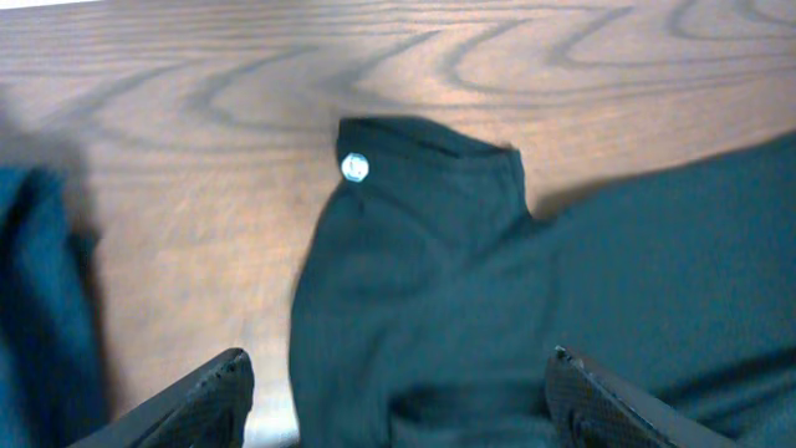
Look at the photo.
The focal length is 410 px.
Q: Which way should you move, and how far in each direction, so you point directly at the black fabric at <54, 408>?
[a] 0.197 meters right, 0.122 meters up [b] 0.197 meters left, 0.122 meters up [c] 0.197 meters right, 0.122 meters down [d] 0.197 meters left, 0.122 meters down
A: d
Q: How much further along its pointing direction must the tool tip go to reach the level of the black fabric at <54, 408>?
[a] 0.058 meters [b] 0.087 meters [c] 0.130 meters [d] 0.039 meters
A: b
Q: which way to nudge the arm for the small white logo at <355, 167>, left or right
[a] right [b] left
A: b
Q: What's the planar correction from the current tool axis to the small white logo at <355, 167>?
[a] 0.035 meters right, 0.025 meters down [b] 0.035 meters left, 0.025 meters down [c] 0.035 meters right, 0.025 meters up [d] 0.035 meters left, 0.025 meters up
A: b
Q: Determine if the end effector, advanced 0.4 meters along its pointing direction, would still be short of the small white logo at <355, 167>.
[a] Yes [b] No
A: b
